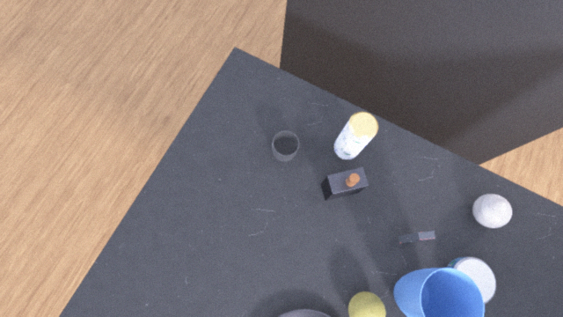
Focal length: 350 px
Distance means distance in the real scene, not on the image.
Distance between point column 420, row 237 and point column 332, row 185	176 mm
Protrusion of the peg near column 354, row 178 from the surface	28 mm
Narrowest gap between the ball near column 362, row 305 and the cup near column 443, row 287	26 mm
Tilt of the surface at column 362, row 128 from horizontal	0°
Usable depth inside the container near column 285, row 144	37 mm
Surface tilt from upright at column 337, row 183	90°
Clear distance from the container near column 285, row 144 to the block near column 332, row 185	77 mm
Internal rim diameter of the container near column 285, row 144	50 mm
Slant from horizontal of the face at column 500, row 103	90°
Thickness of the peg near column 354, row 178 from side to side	18 mm
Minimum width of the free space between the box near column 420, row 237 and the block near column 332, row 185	115 mm
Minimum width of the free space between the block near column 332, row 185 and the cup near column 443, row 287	167 mm
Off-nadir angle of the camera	17°
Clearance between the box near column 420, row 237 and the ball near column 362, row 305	114 mm
